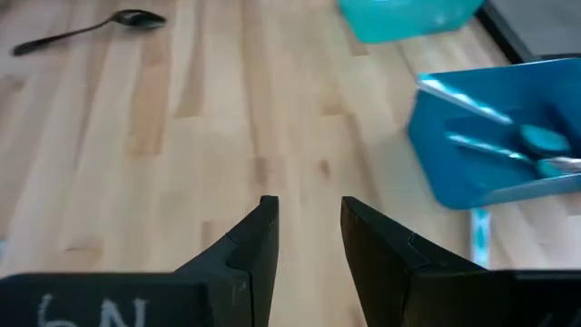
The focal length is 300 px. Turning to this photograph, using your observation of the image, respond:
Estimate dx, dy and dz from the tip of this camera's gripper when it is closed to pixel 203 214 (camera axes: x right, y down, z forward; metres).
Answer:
(-0.092, 0.033, 0.174)

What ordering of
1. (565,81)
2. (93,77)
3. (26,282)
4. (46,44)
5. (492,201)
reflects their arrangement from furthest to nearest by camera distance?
(46,44) → (93,77) → (565,81) → (492,201) → (26,282)

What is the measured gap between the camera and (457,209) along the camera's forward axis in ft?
0.93

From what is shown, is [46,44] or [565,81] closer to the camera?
[565,81]

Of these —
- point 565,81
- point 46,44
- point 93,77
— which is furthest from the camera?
point 46,44

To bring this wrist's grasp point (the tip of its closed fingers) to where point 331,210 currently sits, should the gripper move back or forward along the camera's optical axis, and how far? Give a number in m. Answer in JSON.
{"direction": "forward", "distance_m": 0.177}

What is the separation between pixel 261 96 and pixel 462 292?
33.7 cm

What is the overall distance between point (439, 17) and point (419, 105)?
0.19 metres

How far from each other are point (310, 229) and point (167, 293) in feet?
0.82

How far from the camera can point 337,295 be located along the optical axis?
248mm

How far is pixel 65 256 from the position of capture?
26.1cm

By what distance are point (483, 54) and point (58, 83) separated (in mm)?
562

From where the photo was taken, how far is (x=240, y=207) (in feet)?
0.94

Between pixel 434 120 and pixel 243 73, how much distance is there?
23.5 centimetres

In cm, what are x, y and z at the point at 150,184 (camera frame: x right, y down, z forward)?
(-14.0, 2.5, 29.8)

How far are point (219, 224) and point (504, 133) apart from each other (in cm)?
32.7

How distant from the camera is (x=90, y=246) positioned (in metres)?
0.27

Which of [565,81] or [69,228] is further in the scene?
[565,81]

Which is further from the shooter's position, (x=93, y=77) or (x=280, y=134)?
(x=93, y=77)

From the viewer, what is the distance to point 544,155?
309 millimetres

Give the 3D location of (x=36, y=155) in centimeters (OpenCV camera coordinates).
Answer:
(-27.1, -0.5, 31.4)

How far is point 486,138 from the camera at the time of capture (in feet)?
1.08

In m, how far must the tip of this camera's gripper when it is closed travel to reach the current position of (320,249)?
0.17

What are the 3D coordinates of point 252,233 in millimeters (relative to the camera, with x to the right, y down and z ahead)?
(-9, 19, 75)

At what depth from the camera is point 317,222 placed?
28.0 centimetres

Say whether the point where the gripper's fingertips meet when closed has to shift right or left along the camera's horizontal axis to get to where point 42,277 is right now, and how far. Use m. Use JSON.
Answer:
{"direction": "left", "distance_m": 0.040}

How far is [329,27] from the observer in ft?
1.41
